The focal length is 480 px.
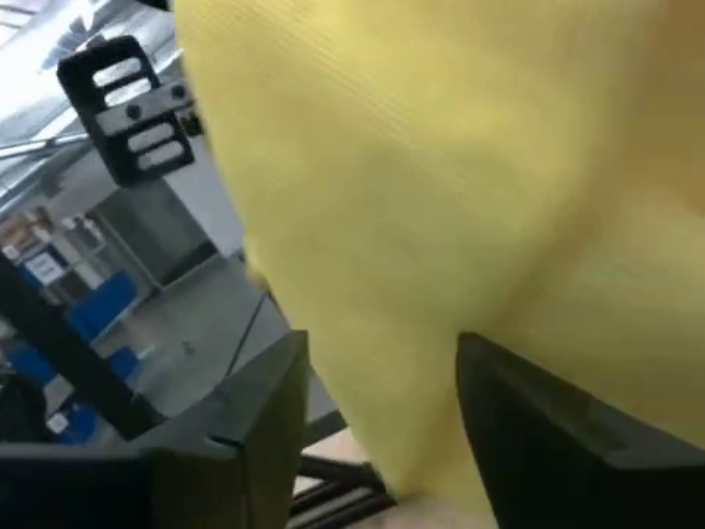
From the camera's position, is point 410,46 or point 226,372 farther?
point 226,372

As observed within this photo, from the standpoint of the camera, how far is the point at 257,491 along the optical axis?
0.063 meters

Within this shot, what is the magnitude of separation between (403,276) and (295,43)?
0.056m

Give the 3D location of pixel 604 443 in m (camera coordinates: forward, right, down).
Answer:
(0.061, 0.032, 0.023)

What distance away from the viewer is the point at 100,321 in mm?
3930

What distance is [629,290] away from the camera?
0.097 meters

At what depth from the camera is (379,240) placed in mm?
108

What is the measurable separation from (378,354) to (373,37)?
0.072m

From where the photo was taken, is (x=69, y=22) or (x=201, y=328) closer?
(x=69, y=22)

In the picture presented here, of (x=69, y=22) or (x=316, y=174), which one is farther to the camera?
(x=69, y=22)

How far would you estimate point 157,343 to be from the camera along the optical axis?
4.887 metres

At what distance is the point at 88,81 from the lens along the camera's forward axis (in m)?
0.201

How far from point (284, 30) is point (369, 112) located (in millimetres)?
26

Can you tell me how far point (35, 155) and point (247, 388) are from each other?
204.90 inches

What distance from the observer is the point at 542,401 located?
0.073 meters

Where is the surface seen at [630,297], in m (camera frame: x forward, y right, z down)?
(0.097, 0.056, 0.007)

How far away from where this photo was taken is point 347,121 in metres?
0.103
